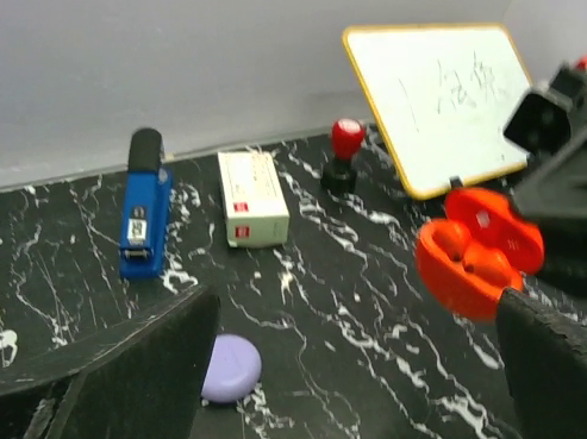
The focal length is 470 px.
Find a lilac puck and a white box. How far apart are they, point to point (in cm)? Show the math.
Lilac puck: at (232, 375), depth ≈ 31.7 cm
White box: at (256, 214), depth ≈ 41.7 cm
Offset across the image ≈ 11.5 cm
Depth offset = 41.7 − 31.7 = 10.0 cm
Distance = √(offset across the image² + depth offset²) = √(11.5² + 10.0²) = 15.2 cm
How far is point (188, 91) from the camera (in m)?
0.52
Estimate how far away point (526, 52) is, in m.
0.73
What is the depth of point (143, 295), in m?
0.38
